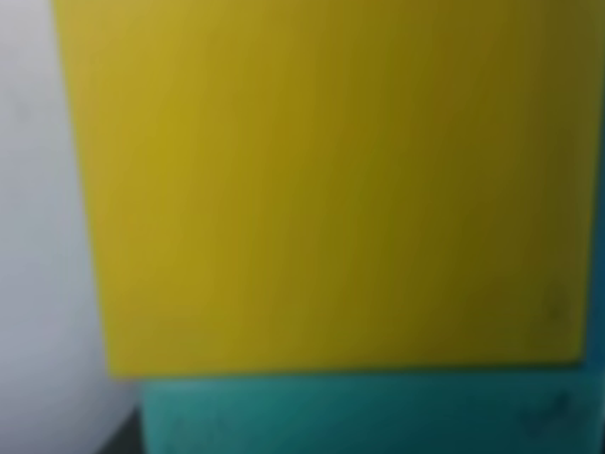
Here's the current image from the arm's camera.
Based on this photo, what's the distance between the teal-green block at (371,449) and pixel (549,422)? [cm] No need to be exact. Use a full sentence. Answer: The teal-green block at (371,449) and pixel (549,422) sit about 2 centimetres from each other.
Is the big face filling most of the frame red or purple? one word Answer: Yellow
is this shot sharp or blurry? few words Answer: Quite blurry
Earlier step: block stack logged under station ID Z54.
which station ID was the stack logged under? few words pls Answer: Station ID Z54
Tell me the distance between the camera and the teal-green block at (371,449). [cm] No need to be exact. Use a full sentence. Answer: The estimated depth of the teal-green block at (371,449) from the camera is 9 centimetres.
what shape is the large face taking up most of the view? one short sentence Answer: It looks roughly square.
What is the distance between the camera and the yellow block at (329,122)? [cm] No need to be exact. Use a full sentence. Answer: From the viewpoint of this photo, the yellow block at (329,122) is 8 centimetres away.
